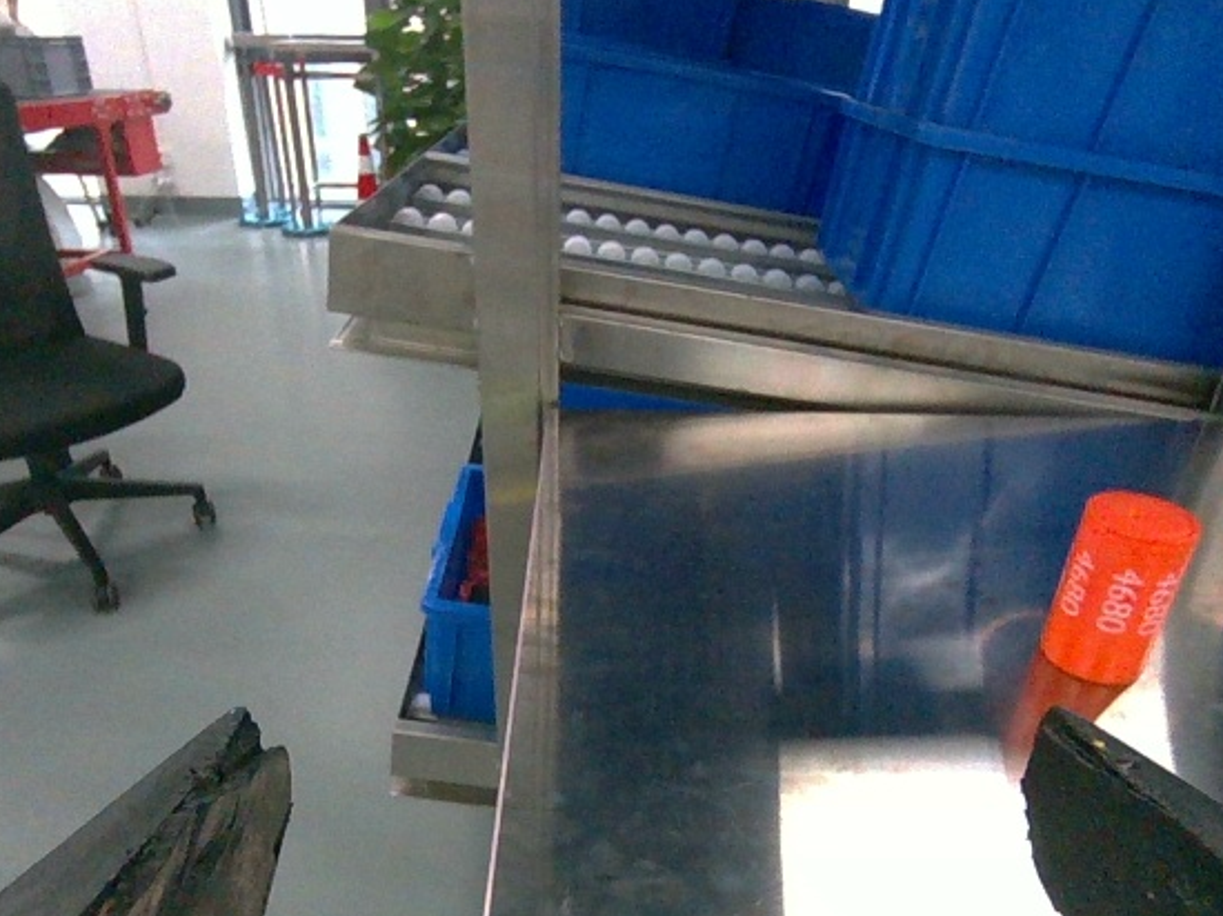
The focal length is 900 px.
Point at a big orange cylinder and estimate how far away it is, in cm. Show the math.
Pixel: (1135, 545)
Endpoints: (1081, 676), (1153, 496)
Span in the image = sqrt((1153 - 1081)^2 + (676 - 496)^2) = 194 px
Real span ≈ 9.2 cm
Distance = focal length * real span / span in the image = 900 * 9.2 / 194 = 42.7 cm
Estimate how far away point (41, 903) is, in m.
0.07
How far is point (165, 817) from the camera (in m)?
0.08
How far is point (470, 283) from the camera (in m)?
0.73
